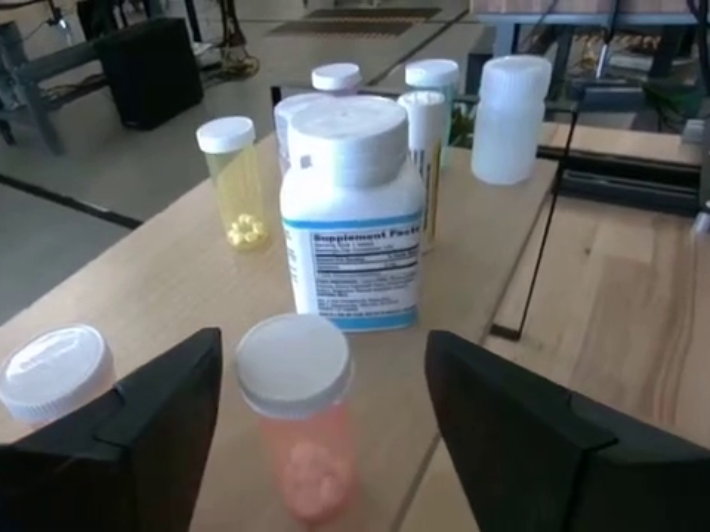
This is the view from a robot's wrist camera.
Suppose the large white bottle at column 515, row 79 and the pink bottle at column 295, row 362 were aligned directly in front of the lens, one behind the other. Which would hide the other, the large white bottle at column 515, row 79 or the pink bottle at column 295, row 362?
The pink bottle.

Once the picture is given a quarter turn to the left, is the large white bottle at column 515, row 79 positioned lower or higher than the pink bottle at column 295, row 362?
Higher.

With view-space z negative in front of the camera, would the pink bottle at column 295, row 362 or the large white bottle at column 515, row 79 have a z of greater magnitude? Answer the large white bottle at column 515, row 79 or the pink bottle at column 295, row 362.
The large white bottle.

Would pulling the large white bottle at column 515, row 79 toward the pink bottle at column 295, row 362 mean dragging it to the left in the image?
Yes.

